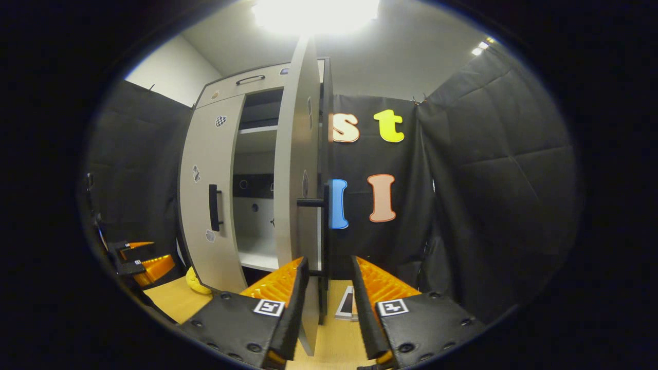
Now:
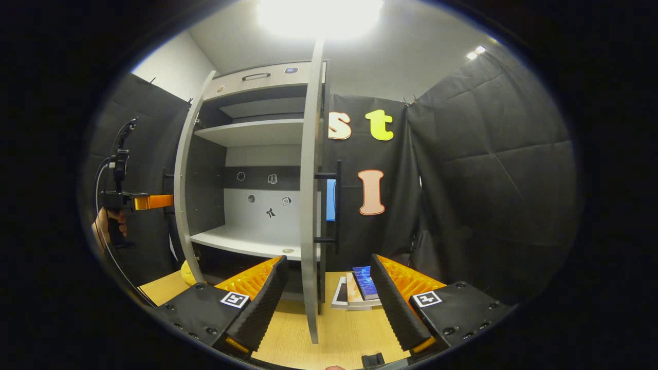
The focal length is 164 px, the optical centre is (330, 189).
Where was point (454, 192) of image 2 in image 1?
[469, 198]
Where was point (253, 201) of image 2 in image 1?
[256, 210]
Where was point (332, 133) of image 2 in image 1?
[338, 136]
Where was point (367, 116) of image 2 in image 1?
[375, 117]
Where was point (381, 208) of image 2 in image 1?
[392, 215]
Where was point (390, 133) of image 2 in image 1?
[401, 135]
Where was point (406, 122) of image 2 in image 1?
[417, 122]
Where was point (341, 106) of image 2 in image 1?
[347, 107]
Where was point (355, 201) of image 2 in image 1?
[365, 208]
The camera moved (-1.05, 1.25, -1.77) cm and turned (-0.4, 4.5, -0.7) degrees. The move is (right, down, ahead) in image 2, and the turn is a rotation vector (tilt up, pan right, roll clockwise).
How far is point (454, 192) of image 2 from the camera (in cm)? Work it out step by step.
In image 1: (469, 198)
Lens distortion: too large to triangulate
Depth by eye ≈ 24.3 cm
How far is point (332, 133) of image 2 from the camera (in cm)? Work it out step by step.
In image 1: (338, 136)
Lens distortion: too large to triangulate
Depth by eye ≈ 38.3 cm
